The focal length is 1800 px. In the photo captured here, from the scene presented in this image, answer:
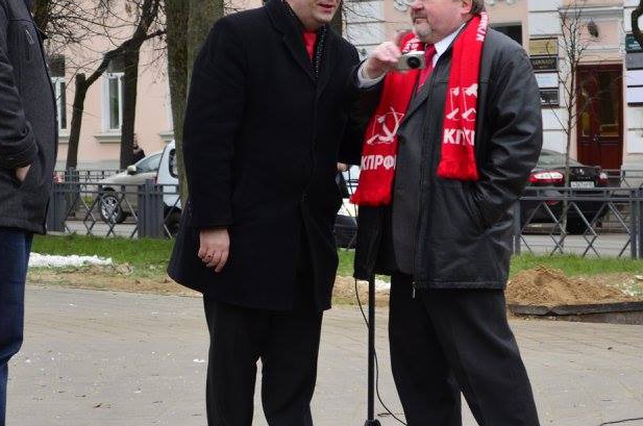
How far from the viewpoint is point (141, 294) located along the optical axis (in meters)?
15.8

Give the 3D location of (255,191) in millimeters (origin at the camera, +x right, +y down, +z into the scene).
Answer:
(-230, -77, 6305)

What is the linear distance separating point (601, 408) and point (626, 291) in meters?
6.52

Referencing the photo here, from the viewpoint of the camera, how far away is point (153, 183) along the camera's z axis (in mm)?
25018

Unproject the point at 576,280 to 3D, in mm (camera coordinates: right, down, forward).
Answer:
(2066, 548, 14528)

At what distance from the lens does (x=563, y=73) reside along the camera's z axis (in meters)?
37.3

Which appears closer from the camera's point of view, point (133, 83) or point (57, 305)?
point (57, 305)

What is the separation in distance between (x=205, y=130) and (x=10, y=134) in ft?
2.92

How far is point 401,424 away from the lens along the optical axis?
26.6ft

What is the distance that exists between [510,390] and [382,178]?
862 mm

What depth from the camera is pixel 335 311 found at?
552 inches

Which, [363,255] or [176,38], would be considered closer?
[363,255]

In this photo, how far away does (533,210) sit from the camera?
70.1 ft

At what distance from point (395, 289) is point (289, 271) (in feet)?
1.40

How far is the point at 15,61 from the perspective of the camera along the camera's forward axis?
5757 millimetres

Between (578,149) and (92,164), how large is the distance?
1535cm

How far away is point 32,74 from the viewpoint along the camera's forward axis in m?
5.81

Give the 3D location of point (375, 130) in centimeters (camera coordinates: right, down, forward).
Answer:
(19, -29, 643)

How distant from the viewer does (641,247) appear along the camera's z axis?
2018 cm

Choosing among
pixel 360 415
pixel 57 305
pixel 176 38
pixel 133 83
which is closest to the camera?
pixel 360 415

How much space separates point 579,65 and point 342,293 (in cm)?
2291

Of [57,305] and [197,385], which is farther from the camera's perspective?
[57,305]

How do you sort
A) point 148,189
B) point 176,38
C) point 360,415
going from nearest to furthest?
point 360,415, point 176,38, point 148,189
